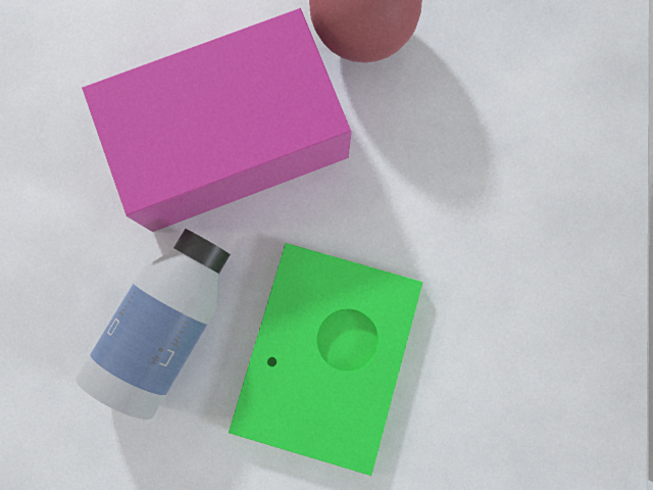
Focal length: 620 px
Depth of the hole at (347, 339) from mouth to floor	7 millimeters
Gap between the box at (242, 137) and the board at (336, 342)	37 millimeters
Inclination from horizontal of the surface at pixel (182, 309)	31 deg
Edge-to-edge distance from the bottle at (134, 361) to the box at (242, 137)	11 millimeters
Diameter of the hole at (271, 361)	6 millimeters
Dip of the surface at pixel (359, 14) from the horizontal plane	38 deg
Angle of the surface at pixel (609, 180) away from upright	90 deg
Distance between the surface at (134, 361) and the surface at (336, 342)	115 millimeters
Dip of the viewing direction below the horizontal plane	82 deg
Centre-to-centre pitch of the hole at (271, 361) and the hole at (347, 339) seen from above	46 millimeters
